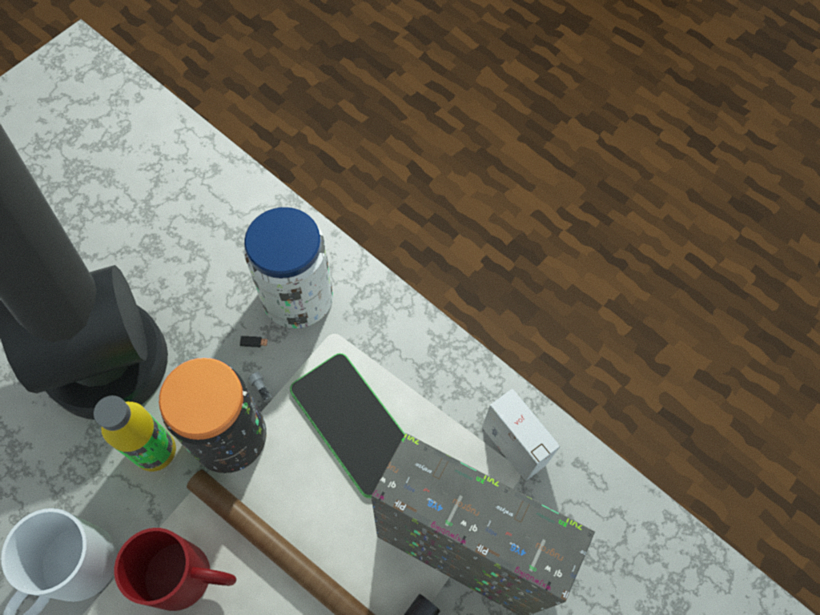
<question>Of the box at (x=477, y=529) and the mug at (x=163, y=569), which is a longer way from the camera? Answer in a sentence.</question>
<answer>From the camera's viewpoint, the farther of the box at (x=477, y=529) and the mug at (x=163, y=569) is the mug.</answer>
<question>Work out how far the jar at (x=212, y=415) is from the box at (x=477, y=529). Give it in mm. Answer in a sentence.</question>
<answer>The distance separating the jar at (x=212, y=415) and the box at (x=477, y=529) is roughly 271 mm.</answer>
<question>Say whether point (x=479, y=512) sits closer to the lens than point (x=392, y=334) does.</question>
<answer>yep</answer>
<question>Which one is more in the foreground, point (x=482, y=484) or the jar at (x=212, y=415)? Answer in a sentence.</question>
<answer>Of point (x=482, y=484) and the jar at (x=212, y=415), the one in front from the camera's view is point (x=482, y=484).</answer>
